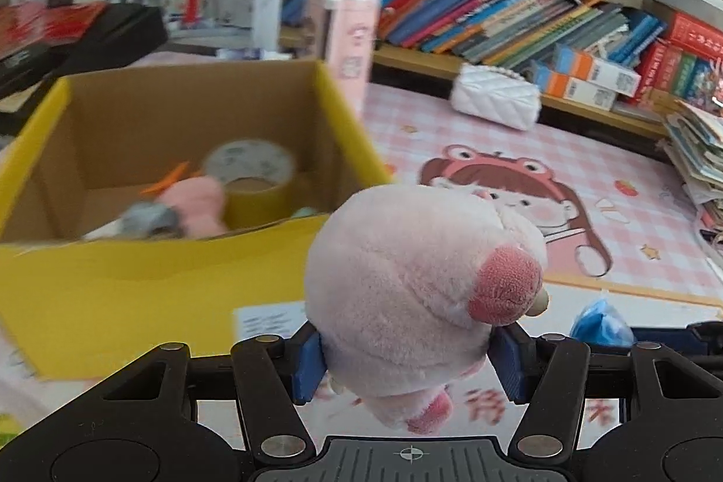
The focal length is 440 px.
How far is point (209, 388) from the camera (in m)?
0.085
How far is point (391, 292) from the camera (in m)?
0.105
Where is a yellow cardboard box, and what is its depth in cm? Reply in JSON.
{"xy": [81, 306], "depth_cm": 16.9}
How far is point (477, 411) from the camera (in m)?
0.255
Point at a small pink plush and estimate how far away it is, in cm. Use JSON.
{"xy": [413, 272], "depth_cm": 10.4}
